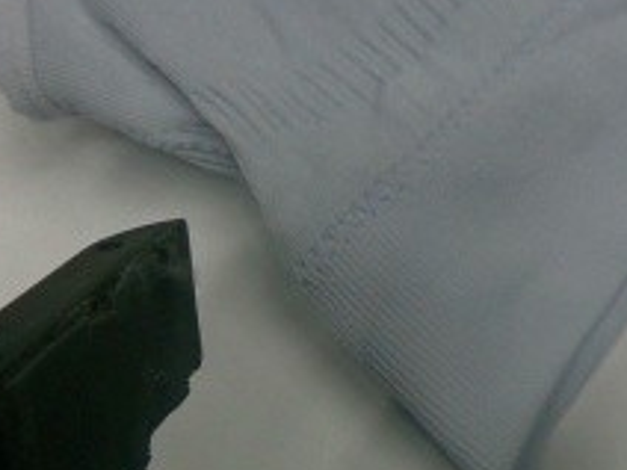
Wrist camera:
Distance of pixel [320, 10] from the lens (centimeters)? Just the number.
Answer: 15.3
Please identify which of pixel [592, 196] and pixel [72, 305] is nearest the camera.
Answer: pixel [72, 305]
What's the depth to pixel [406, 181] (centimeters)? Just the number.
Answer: 13.8
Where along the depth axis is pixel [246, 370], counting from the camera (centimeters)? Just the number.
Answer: 15.0
